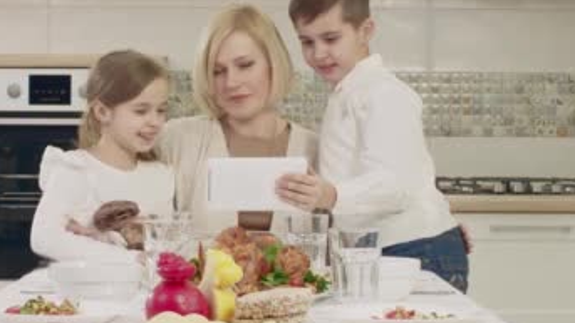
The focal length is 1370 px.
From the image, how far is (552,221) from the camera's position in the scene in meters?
3.86

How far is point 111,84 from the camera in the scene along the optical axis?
276 cm

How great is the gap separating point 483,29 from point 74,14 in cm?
134

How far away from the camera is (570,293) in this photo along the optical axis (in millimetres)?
3889

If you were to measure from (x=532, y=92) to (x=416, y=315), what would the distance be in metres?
2.71

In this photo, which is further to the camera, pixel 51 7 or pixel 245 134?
pixel 51 7

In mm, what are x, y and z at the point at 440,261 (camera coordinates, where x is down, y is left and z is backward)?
(201, -304, -2757)

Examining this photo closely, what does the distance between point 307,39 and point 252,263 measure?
3.07ft

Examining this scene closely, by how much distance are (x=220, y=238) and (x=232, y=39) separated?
73 centimetres

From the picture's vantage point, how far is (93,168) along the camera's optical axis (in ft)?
8.87

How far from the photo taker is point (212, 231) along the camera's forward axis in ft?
8.83

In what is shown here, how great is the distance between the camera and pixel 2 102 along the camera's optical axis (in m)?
3.85

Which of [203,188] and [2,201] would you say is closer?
[203,188]

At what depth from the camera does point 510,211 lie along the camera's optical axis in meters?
3.85

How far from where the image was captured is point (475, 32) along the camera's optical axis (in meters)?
4.48

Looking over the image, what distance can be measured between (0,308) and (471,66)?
2.78m

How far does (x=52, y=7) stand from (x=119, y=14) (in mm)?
225

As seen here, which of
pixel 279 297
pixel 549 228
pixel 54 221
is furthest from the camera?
pixel 549 228

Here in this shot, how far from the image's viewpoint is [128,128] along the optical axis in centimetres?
273

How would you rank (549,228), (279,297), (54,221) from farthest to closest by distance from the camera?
(549,228) → (54,221) → (279,297)

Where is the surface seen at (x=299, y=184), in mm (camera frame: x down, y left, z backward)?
(39, -19, -2285)

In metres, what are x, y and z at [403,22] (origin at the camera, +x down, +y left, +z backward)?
(-0.45, -0.38, -4.46)

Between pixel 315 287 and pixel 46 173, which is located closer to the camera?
pixel 315 287
